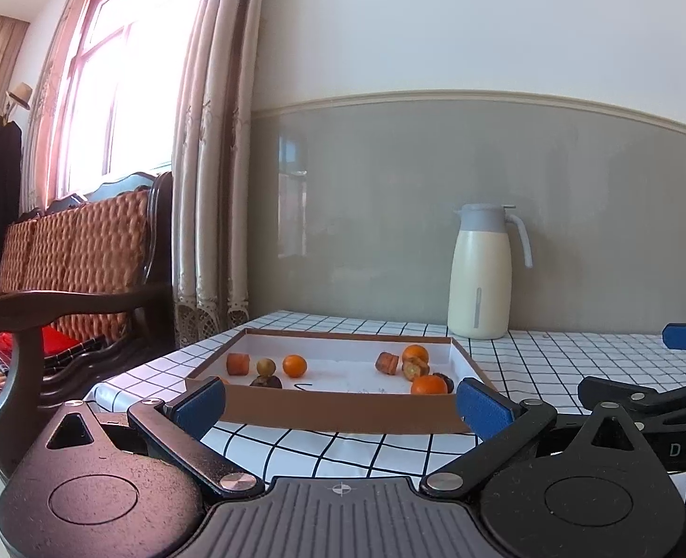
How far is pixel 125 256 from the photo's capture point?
0.893 meters

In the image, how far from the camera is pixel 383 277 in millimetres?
851

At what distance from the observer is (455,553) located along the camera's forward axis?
4.0 cm

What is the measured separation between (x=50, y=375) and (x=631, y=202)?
1.468 meters

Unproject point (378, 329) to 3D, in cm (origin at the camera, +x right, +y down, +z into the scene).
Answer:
(7.6, 10.8, 75.5)

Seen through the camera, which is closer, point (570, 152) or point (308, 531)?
point (308, 531)

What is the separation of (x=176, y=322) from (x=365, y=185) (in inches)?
24.10

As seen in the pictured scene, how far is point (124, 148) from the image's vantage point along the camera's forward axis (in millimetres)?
1256

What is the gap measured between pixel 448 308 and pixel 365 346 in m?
0.346

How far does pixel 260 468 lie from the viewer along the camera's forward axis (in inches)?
11.00

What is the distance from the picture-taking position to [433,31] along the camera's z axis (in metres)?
0.758

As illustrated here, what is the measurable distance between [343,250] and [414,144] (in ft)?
1.038

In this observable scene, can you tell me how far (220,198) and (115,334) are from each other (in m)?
0.497

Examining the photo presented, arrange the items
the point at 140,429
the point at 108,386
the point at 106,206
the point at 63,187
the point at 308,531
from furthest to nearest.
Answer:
the point at 63,187 → the point at 106,206 → the point at 108,386 → the point at 140,429 → the point at 308,531

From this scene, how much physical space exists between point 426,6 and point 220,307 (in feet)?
3.349

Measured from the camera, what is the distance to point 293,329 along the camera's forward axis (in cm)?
74.7

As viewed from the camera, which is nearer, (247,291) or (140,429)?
(140,429)

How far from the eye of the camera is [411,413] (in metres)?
0.330

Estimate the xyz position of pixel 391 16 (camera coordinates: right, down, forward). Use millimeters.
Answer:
(136, -747, 789)

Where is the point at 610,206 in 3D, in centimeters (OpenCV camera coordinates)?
(64.7, -18.4, 65.9)

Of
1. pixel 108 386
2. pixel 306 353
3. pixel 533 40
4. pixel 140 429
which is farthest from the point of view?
pixel 533 40

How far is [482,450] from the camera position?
69 millimetres

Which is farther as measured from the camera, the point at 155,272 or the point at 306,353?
the point at 155,272
